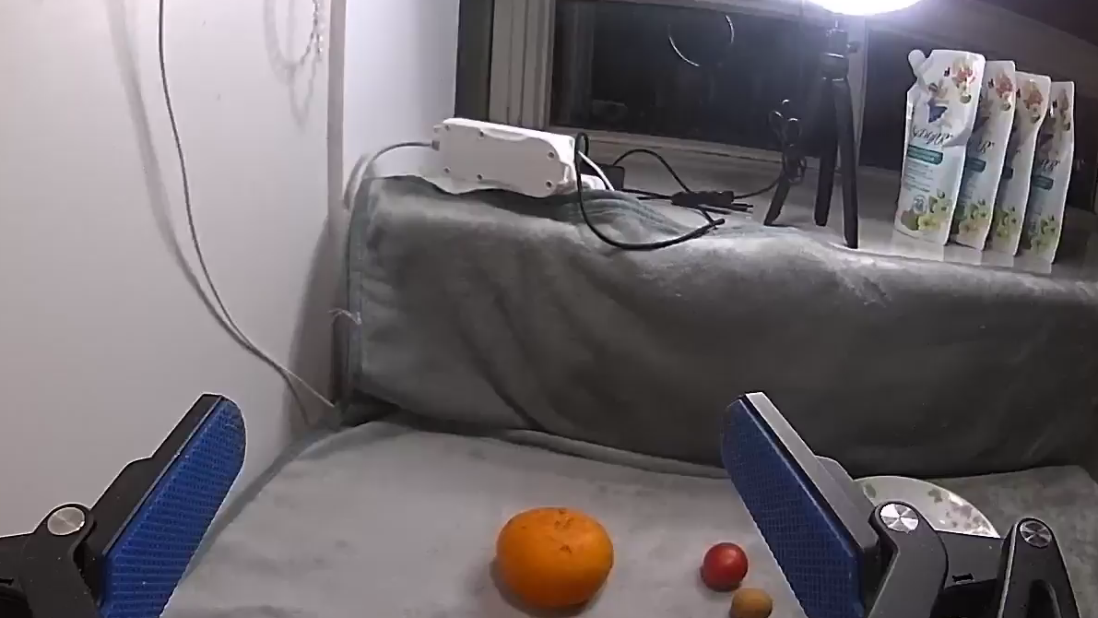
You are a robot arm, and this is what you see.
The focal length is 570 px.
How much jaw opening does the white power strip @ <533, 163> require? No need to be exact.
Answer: 2 inches.
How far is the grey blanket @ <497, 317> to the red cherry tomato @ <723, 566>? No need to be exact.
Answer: 11 inches.
